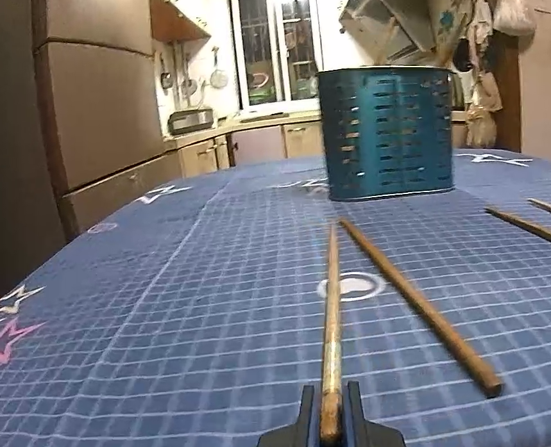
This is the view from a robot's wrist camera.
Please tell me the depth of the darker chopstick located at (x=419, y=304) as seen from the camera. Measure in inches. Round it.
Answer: around 7 in
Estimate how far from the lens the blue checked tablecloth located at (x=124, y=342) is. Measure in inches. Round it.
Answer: around 8 in
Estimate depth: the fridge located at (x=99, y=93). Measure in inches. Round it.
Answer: around 35 in
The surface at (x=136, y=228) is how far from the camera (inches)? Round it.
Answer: around 18 in
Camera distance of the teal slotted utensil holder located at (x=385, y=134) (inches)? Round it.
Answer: around 15 in
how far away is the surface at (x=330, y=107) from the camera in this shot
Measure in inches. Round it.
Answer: around 16 in
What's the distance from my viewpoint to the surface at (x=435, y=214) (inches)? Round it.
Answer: around 13 in
